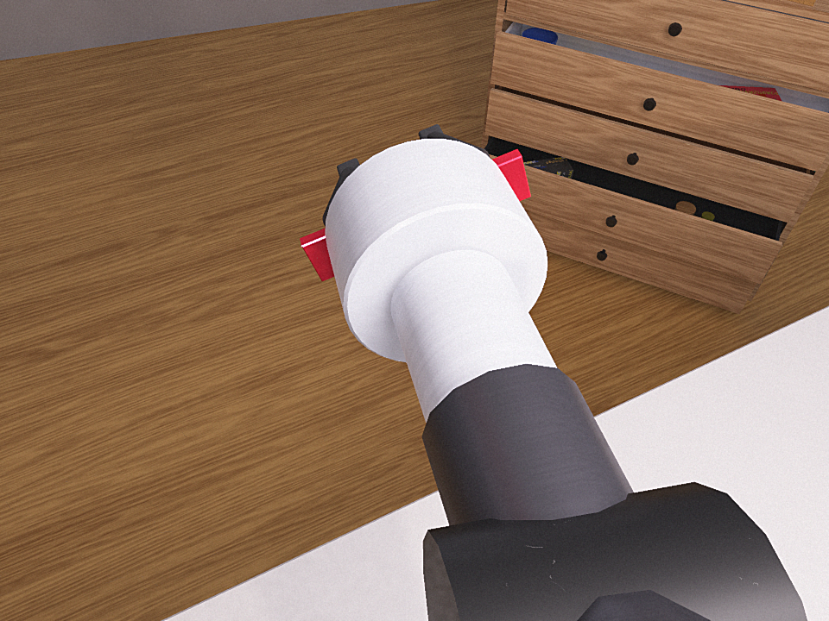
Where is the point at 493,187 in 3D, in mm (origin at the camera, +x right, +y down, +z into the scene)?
(28, -44, 254)

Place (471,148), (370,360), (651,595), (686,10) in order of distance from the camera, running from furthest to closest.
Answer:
(370,360) → (686,10) → (471,148) → (651,595)

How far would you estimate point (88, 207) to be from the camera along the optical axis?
82.04 inches

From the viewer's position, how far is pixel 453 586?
151mm

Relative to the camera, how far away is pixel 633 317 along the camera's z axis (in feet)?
6.09

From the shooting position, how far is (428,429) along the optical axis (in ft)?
0.70

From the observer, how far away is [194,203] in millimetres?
2110

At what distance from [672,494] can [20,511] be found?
5.218 ft

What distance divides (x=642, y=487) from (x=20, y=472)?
1.41 m

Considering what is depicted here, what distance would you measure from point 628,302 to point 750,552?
180.5 cm

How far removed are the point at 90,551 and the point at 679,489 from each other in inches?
58.19

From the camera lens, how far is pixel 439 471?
203mm

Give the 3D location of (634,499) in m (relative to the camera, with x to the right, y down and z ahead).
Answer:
(0.055, 0.047, 0.178)

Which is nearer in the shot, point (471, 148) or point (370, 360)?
point (471, 148)

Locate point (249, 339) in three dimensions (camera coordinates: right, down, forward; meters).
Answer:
(-0.409, 0.072, 1.773)

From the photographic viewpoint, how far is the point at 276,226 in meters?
2.05

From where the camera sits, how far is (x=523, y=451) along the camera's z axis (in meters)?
0.18

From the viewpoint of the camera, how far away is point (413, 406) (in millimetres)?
1654

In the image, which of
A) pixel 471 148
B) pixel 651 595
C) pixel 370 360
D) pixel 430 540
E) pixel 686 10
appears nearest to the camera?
pixel 651 595

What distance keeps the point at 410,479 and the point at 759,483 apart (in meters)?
1.03

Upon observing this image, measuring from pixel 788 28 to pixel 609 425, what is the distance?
1.19 m

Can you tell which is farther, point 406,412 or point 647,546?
point 406,412

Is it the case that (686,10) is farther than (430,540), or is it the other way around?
(686,10)
